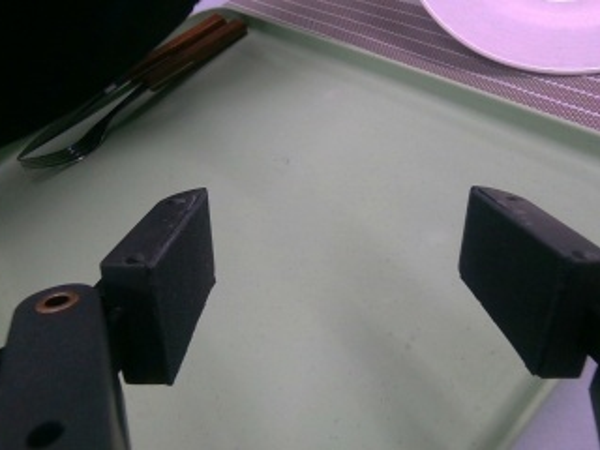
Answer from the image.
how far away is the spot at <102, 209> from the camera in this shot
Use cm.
Its depth is about 25.9 cm.

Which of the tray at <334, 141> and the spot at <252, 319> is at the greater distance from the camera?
My answer is the tray at <334, 141>.

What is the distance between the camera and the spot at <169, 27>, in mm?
The depth is 303 mm.

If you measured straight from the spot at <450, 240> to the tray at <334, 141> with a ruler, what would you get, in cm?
Estimated: 9.3 cm.

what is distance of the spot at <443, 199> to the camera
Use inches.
It's roughly 7.6 in from the lens.

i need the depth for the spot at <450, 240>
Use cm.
It's roughly 17.9 cm from the lens.

